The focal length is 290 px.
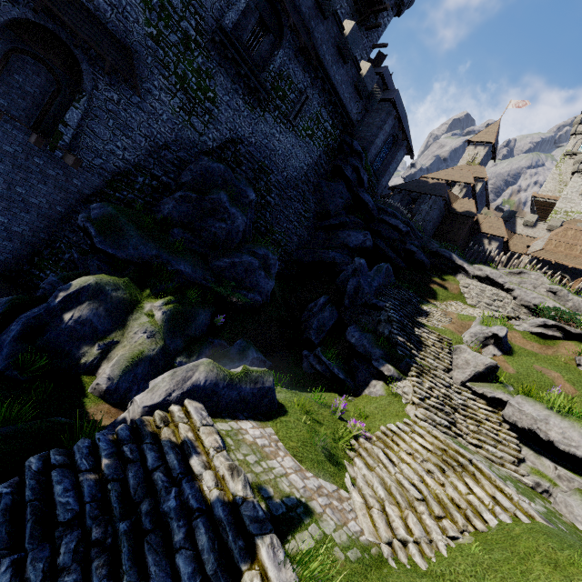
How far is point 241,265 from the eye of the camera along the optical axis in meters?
15.7

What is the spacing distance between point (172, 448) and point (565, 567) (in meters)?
6.97

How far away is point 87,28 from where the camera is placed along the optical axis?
11.9 meters

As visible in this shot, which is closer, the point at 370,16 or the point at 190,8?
the point at 190,8

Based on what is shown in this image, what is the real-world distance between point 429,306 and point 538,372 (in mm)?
7045

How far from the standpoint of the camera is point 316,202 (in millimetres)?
24047

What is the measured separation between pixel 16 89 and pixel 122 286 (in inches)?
566

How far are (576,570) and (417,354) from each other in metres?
9.61

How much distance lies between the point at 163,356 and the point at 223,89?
15.1 metres

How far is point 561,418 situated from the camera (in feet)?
31.3

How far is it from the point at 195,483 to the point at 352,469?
441 cm

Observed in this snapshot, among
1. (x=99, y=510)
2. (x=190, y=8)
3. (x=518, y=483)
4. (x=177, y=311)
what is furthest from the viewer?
(x=190, y=8)

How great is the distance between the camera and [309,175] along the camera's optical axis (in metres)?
22.9

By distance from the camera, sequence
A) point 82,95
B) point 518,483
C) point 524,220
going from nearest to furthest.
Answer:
1. point 518,483
2. point 82,95
3. point 524,220

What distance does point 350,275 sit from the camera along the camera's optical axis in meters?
21.1

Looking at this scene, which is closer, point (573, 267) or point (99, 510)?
point (99, 510)

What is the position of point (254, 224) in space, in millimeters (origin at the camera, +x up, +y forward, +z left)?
(4669, 20328, 2573)

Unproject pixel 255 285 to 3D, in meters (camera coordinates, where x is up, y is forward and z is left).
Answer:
(0.29, 16.67, 2.01)

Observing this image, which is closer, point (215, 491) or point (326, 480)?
point (215, 491)

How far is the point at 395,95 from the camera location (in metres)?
25.5

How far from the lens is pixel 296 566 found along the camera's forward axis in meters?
4.06

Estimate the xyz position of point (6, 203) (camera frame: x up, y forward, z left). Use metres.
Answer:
(3.81, 12.62, 12.33)

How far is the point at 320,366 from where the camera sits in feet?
47.2
